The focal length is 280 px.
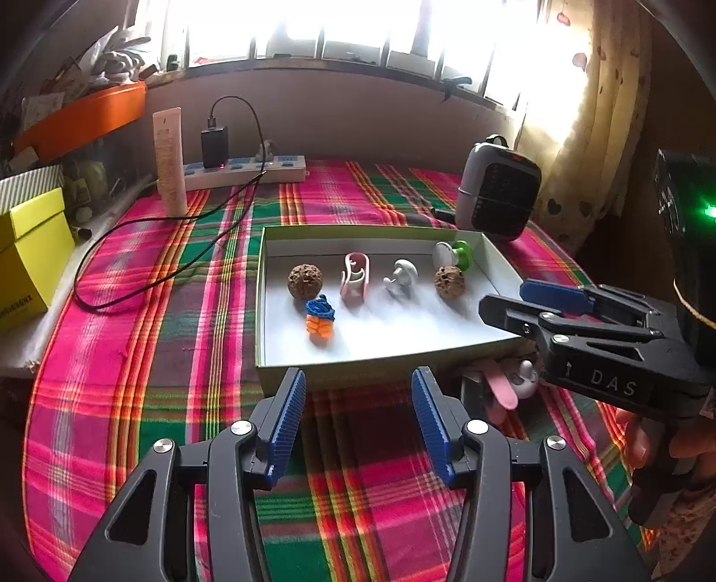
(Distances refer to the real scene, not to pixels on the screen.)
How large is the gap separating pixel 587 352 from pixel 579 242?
3.199 feet

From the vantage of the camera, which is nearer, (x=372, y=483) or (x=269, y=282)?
(x=372, y=483)

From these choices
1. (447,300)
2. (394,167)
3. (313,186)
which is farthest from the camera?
(394,167)

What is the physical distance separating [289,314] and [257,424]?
0.452ft

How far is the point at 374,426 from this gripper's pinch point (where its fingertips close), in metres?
0.053

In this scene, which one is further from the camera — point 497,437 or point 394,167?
point 394,167

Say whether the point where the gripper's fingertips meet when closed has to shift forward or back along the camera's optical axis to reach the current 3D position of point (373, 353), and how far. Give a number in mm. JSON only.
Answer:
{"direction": "forward", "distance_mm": 68}

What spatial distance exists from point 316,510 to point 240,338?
0.425 feet

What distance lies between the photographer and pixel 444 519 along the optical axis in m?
0.120

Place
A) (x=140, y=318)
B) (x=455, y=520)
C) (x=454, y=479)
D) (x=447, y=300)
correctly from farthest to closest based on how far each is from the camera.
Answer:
(x=447, y=300)
(x=140, y=318)
(x=455, y=520)
(x=454, y=479)

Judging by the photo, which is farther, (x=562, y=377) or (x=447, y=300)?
(x=447, y=300)

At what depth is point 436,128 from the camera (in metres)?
0.533

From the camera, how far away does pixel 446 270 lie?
24.3 centimetres

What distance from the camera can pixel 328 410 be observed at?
6.45 inches

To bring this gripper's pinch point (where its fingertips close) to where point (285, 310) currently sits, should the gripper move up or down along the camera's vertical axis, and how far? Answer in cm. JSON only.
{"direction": "up", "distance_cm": 2.9}

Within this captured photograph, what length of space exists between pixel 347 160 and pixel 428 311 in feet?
1.457

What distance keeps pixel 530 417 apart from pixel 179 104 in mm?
712

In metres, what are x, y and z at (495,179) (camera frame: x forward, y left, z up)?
(0.290, -0.172, 0.156)

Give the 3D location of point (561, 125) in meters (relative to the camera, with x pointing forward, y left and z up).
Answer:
(0.489, -0.569, 0.499)

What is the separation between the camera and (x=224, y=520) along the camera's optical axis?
0.133ft

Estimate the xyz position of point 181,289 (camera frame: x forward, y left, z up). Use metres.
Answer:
(0.213, 0.159, 0.013)

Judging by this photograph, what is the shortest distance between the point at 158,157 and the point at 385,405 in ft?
1.197

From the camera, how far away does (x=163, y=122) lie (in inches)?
8.13

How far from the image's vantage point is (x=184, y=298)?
20.6 cm

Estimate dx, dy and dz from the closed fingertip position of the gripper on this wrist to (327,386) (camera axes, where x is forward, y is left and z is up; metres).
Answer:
(0.036, 0.019, -0.017)

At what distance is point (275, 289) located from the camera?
227 millimetres

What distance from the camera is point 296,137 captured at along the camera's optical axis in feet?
1.576
